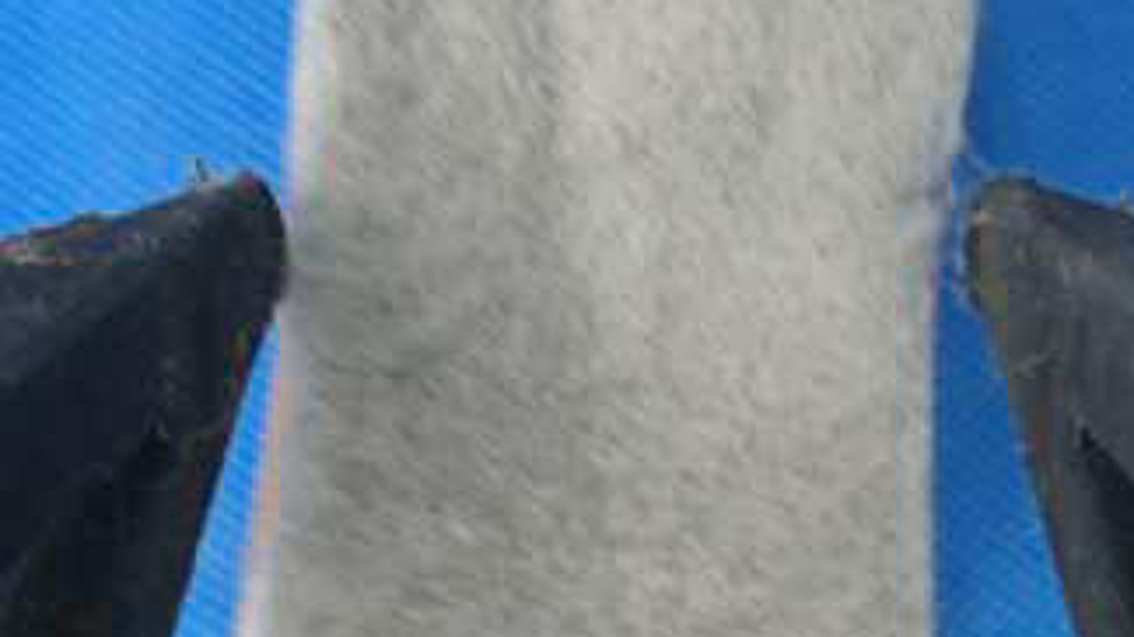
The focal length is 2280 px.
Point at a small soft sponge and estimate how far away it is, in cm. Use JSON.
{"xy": [638, 1], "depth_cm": 17.7}
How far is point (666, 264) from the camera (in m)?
0.175
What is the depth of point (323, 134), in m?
0.183
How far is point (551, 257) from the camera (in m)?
0.179
